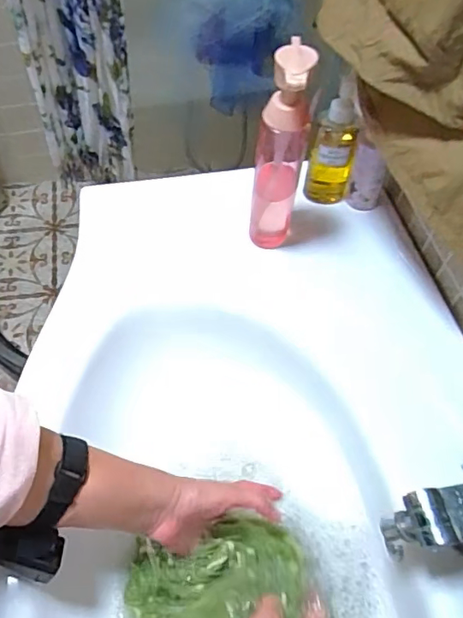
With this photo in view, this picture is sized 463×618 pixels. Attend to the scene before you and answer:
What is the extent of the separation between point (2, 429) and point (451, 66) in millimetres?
431

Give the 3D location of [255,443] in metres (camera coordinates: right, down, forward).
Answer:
(0.026, 0.158, 0.607)

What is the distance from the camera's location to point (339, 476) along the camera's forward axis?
58.2 centimetres

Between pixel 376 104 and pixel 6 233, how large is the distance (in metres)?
1.671

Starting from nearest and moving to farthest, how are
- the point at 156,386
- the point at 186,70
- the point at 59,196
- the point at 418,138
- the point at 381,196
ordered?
the point at 418,138 < the point at 156,386 < the point at 381,196 < the point at 186,70 < the point at 59,196

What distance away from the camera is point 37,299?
1672mm

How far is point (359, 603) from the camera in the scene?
523 millimetres

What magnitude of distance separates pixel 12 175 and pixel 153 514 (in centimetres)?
194.6

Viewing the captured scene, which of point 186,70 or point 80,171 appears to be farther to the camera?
point 186,70

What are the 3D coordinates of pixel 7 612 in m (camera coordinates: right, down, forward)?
(-0.193, 0.261, 0.419)

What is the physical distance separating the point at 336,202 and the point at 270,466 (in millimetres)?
364

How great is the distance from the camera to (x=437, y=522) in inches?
15.77

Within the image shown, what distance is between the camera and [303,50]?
497mm

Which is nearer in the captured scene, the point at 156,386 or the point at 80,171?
the point at 156,386

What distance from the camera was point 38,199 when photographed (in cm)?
197.5

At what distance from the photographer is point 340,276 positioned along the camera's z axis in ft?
2.174

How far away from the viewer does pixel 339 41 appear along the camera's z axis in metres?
0.492

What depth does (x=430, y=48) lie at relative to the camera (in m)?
0.415

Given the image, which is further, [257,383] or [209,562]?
[257,383]

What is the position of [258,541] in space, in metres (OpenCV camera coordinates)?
(0.026, 0.235, 0.523)

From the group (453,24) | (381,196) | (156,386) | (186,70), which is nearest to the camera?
(453,24)

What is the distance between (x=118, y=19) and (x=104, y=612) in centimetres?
63.9

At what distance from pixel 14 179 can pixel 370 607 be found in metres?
2.031
